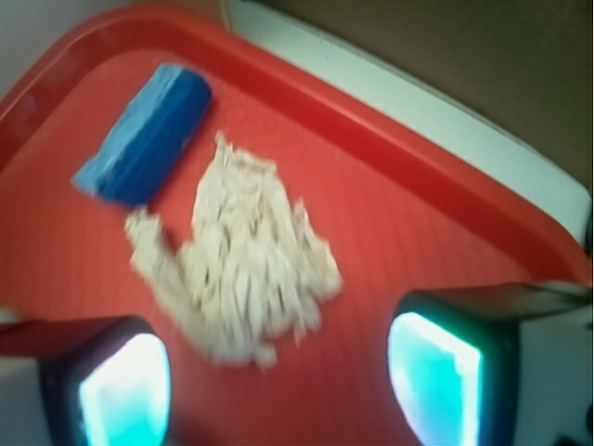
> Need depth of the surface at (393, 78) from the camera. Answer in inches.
6.5 inches
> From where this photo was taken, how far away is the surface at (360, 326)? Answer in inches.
5.0 inches
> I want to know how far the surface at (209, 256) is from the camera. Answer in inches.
4.6 inches
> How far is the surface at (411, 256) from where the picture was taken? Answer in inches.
5.2 inches
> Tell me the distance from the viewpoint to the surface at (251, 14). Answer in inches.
7.1 inches
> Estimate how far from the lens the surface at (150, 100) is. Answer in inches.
4.9 inches
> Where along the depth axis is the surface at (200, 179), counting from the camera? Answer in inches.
5.6 inches
